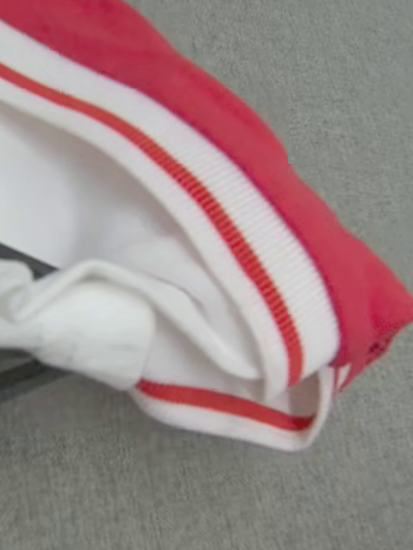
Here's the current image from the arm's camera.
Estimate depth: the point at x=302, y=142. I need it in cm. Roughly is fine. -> 21 centimeters
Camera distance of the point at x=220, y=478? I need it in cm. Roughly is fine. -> 14 centimeters
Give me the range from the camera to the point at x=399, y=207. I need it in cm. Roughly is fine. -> 22 centimeters
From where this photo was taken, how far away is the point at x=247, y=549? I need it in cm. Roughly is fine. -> 13 centimeters
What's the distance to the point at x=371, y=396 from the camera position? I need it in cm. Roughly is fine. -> 18 centimeters
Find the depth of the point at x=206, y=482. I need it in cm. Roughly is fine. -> 14 centimeters
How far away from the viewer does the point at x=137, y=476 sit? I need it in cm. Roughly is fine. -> 13 centimeters
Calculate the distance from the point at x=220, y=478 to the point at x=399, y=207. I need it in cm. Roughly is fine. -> 13 centimeters
